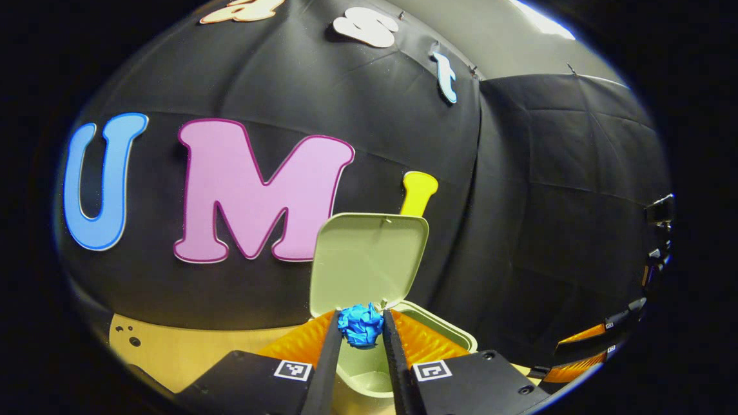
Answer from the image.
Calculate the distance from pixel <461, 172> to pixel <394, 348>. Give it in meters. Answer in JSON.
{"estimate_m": 0.82}

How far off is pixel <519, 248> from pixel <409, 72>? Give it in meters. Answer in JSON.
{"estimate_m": 0.83}

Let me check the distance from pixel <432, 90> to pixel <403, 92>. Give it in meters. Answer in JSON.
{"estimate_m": 0.17}

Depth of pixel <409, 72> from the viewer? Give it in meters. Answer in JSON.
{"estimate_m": 0.51}

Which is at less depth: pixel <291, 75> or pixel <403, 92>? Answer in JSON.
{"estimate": "pixel <291, 75>"}

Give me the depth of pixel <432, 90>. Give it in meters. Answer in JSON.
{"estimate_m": 0.59}

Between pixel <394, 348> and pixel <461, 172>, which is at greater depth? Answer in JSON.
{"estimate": "pixel <461, 172>"}

